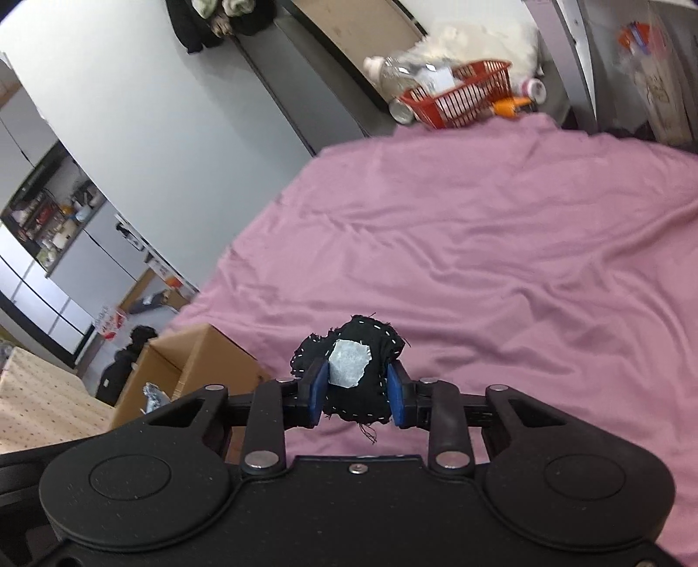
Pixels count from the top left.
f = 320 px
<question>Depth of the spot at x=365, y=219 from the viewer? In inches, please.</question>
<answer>15.9 in.</answer>
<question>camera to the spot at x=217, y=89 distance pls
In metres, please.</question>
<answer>1.166 m.</answer>
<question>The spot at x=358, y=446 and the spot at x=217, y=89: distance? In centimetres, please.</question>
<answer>152.0 cm.</answer>
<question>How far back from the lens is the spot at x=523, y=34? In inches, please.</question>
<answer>20.2 in.</answer>
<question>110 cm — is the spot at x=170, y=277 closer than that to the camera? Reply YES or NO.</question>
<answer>NO.</answer>
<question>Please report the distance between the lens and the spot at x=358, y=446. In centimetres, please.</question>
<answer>21.8 cm.</answer>
